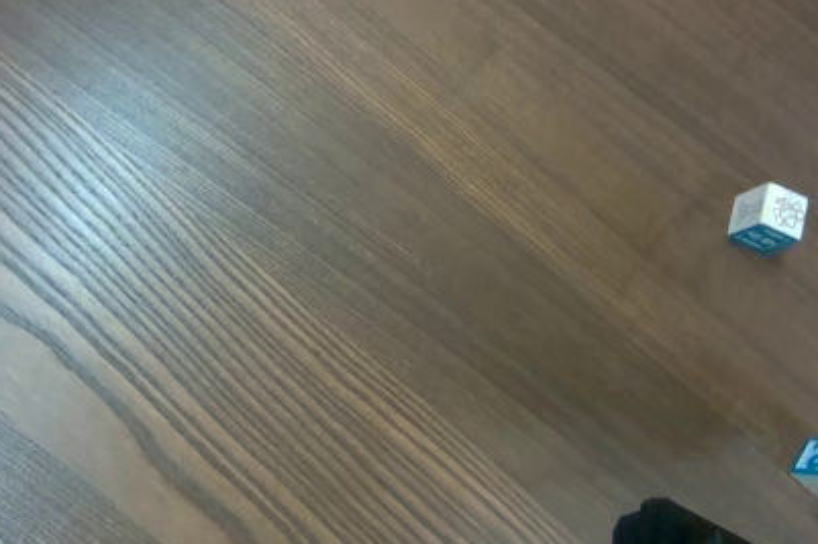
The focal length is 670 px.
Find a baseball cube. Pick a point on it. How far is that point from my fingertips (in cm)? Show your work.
Where the fingertips would meet: at (309, 535), depth ~ 9.5 cm
Baseball cube: at (770, 208), depth ~ 41.6 cm
Ahead = object depth - fingertip depth = 41.6 - 9.5 = 32.1 cm
Right of the fingertips ~ 28.9 cm
Down from the fingertips ~ -9.2 cm
Total distance = sqrt(ahead**2 + right**2 + down**2) = sqrt(32.1**2 + 28.9**2 + (-9.2)**2) = 44.2 cm
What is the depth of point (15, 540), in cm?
34.0
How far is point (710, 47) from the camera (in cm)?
46.8
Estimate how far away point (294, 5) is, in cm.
42.1
